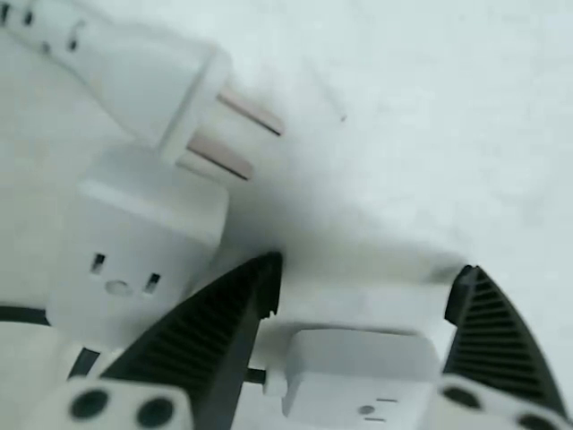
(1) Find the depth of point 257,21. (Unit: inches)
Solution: 3.2 in.
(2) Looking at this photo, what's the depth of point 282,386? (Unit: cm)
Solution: 15.5 cm.
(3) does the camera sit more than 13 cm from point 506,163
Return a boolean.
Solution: False
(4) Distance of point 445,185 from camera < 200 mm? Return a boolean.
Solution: True
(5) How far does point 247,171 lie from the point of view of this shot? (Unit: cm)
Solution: 10.1 cm.
